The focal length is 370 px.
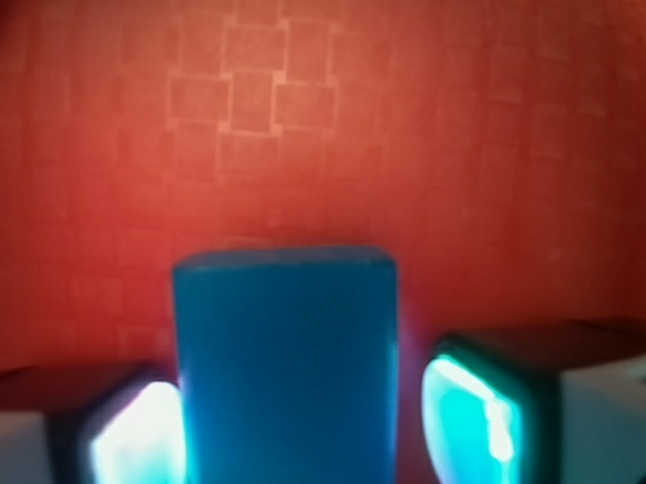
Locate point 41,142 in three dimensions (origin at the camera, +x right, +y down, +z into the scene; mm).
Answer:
(-50, -18, 60)

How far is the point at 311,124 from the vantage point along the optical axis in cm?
6.3

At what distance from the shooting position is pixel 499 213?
66 millimetres

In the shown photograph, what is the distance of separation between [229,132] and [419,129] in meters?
0.032

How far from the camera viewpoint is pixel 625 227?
6.7cm

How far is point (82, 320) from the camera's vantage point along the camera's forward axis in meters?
0.064

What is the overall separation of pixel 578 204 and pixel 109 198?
0.085 meters

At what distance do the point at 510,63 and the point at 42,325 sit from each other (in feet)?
0.321

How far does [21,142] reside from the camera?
0.198 feet

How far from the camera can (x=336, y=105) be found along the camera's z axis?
0.205 feet

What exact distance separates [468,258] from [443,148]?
0.065 ft

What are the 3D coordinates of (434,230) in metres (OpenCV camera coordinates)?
(0.020, -0.002, 0.066)

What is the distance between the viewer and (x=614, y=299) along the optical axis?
6.9 cm

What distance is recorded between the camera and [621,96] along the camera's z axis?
0.065 meters

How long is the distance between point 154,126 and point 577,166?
0.076 m

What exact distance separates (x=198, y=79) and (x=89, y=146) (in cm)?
2.3

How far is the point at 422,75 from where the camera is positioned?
63 mm

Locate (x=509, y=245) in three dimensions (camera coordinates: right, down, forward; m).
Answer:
(0.034, 0.001, 0.067)
